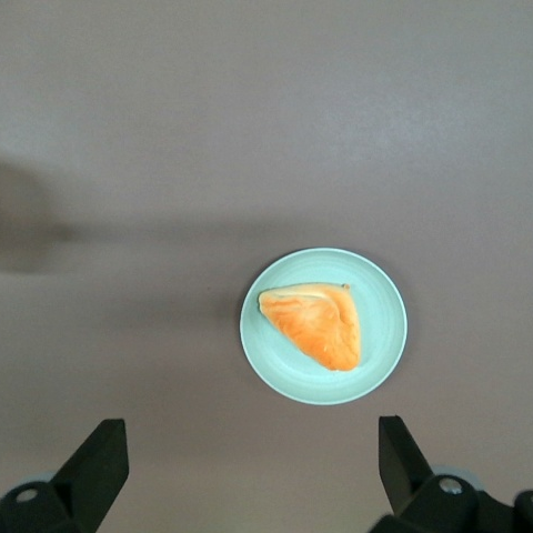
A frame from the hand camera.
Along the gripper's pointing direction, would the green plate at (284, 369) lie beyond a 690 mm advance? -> No.
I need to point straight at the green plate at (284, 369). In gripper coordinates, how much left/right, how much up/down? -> Right 9 mm, down 123 mm.
